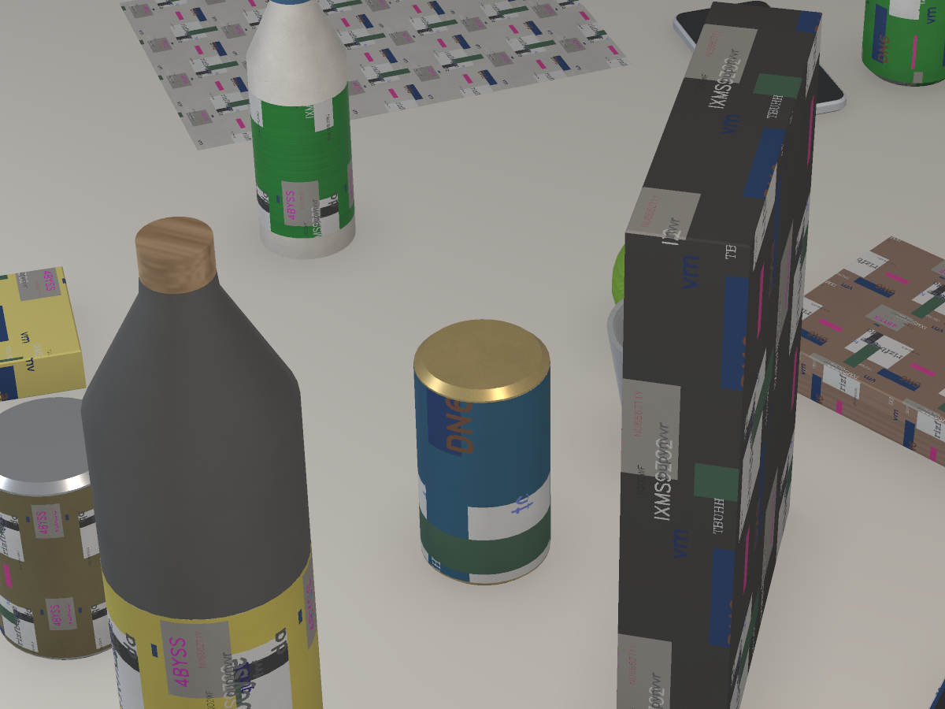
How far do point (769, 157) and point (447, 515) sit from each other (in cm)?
29.1

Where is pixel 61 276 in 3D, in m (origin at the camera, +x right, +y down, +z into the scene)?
(-0.234, -0.044, 1.498)

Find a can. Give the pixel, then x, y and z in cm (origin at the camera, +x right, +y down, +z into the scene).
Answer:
(483, 451), at (0.5, 4.6, 125.8)

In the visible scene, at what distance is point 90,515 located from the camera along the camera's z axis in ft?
4.018

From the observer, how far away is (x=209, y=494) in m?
1.027

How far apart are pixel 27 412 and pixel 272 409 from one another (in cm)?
25.8

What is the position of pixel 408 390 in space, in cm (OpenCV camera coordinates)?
(-3.5, 2.0, 144.7)

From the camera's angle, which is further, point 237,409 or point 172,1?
point 172,1

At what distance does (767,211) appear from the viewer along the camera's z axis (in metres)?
1.075

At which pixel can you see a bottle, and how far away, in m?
[201,495], 1.026 m

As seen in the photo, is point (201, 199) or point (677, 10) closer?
point (201, 199)

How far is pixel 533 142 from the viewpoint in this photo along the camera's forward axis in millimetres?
1658

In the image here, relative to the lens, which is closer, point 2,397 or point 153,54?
point 2,397

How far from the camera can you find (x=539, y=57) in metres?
1.745

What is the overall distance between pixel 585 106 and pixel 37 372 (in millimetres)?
435

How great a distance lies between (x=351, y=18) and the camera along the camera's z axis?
179.4 centimetres

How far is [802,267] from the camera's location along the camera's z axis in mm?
1256

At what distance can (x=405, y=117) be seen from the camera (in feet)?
5.530

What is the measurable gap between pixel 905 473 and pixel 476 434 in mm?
260
